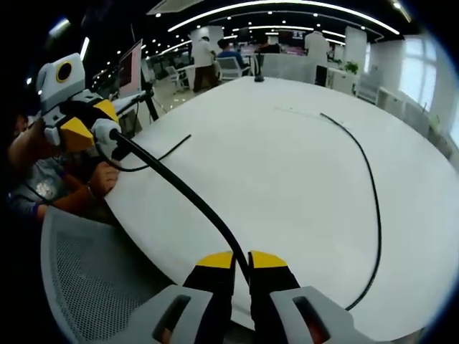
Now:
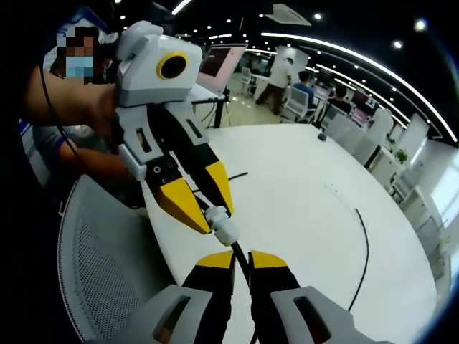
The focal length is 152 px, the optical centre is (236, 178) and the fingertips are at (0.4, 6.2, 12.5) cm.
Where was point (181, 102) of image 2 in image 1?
[81, 91]
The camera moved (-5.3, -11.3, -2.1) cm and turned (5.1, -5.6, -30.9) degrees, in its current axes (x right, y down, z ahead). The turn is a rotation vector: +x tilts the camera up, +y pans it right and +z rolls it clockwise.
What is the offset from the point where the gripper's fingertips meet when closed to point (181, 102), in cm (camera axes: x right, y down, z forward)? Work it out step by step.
Match in image 1: (81, 91)
Lens distortion: too large to triangulate
Depth ≈ 13.9 cm
Right of the camera ≈ -5.8 cm
Down from the camera ≈ -8.1 cm
From the fingertips = (right, down, depth) − fingertips = (-5.8, -8.1, 13.9) − (0.4, 6.2, 12.5) = (-6.2, -14.3, 1.4) cm
Between the fingers? no
